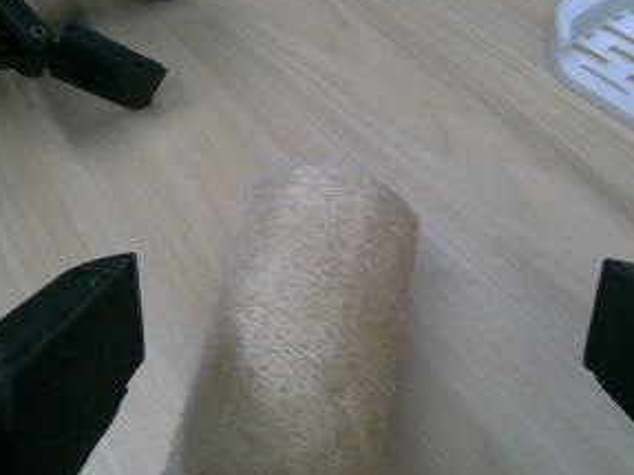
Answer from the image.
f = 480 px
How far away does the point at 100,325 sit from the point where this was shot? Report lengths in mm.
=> 72 mm from the camera.
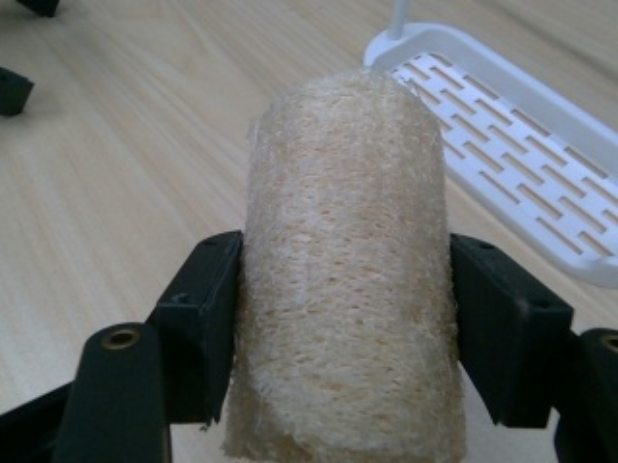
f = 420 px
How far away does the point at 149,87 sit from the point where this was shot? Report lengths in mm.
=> 220 mm from the camera.
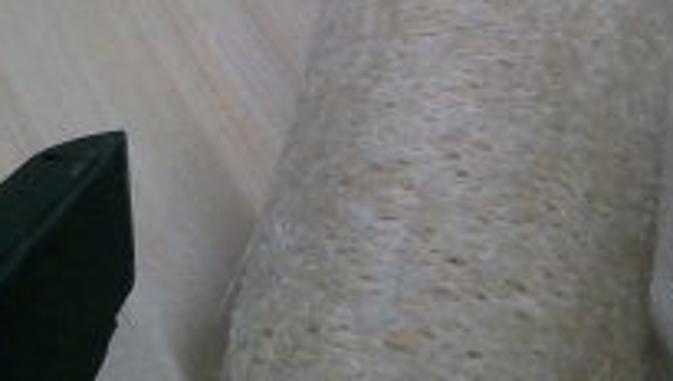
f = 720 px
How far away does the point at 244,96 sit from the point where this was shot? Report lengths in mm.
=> 131 mm from the camera.
